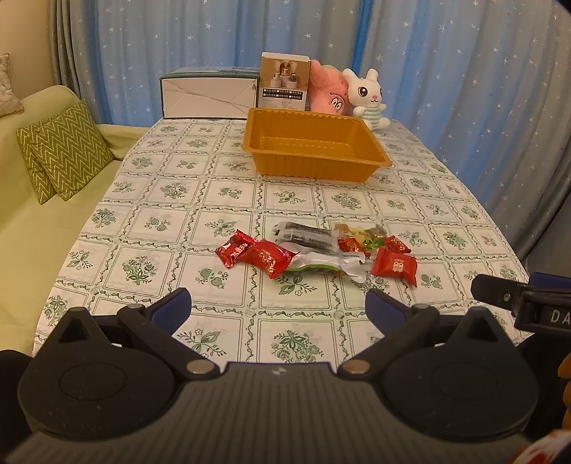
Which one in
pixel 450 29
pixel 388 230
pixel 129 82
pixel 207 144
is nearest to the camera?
pixel 388 230

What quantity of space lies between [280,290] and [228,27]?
0.987 metres

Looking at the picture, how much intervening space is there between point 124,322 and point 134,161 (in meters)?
0.519

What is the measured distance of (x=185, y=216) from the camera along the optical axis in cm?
39.4

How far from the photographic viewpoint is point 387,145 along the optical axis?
0.665m

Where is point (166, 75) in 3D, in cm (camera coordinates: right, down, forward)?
(-31.2, -41.7, 61.0)

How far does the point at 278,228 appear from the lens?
1.225 ft

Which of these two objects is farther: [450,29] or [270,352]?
[450,29]

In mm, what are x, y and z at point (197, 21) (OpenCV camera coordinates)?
(-316, -794, 779)

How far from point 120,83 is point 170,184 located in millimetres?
1044

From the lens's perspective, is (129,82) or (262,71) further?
(129,82)

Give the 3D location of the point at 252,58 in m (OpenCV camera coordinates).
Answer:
(-0.106, -0.660, 0.901)

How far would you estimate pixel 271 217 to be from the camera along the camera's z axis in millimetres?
412

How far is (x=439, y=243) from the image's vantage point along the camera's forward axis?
39.8 cm

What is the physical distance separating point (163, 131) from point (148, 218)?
0.339 m

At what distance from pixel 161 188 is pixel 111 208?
0.099 metres

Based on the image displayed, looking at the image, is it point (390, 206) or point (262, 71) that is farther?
point (262, 71)

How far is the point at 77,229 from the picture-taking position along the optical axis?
78.7 centimetres

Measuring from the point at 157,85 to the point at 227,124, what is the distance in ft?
2.200

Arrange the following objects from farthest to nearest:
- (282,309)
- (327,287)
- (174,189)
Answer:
(174,189) > (327,287) > (282,309)

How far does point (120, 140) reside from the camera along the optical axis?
107.7 cm

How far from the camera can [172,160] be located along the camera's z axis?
1.677 ft

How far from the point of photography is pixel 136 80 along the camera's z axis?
1.010 metres
